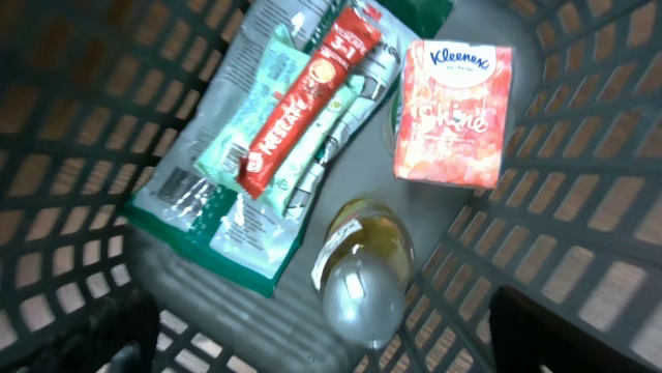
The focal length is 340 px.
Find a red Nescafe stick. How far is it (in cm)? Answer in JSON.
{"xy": [353, 36], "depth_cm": 24.8}
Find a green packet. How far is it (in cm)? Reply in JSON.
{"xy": [217, 164], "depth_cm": 26.0}
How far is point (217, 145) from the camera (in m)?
0.258
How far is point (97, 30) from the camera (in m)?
0.172
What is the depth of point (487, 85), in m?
0.169
